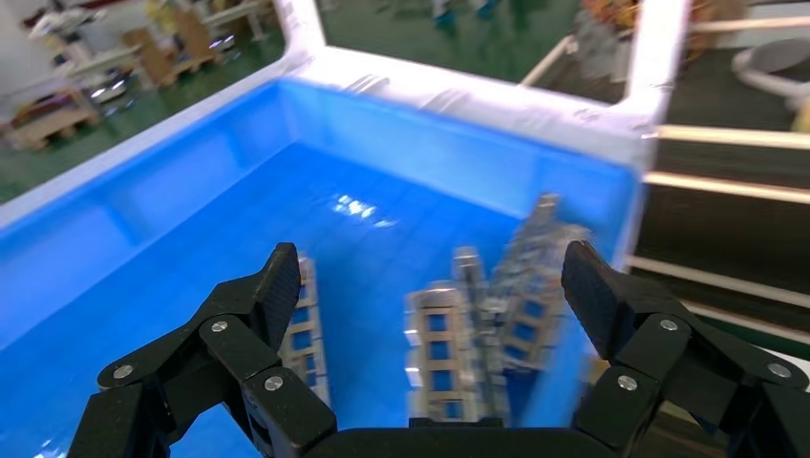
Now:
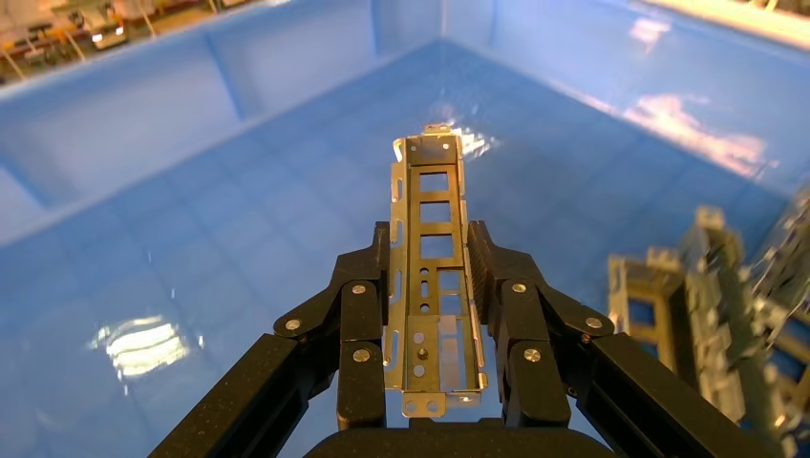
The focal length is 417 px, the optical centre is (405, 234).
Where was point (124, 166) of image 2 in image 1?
[37, 306]
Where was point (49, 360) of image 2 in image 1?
out of view
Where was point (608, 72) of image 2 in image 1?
[411, 156]
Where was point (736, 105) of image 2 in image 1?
[486, 168]
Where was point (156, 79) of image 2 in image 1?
[57, 231]
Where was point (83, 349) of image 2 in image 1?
out of view
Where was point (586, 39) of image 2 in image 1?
[390, 136]
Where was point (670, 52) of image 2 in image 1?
[439, 140]
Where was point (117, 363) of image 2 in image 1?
out of view
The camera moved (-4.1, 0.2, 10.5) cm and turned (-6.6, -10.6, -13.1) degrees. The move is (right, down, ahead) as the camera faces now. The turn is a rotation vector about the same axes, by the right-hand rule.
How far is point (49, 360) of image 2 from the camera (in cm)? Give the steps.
Same point in image 1: out of view, so can't triangulate
Depth by eye ≈ 21.9 cm
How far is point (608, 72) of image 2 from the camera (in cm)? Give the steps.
Same point in image 1: (411, 156)
Lens distortion: small
Without the rotation = (411, 156) rotated by (6.6, 10.6, 13.1) degrees = (514, 115)
Shift in x = 514 - 608 = -94 px
Pixels from centre = 514 - 405 = 109 px
Depth = (focal length · move right - pixels from centre · move ahead) / shift = (417 · (-4.1) - 109 · 10.5) / (-94) = (-1709.7 - 1144.5) / (-94) = -2854.2 / (-94) = 30.4 cm
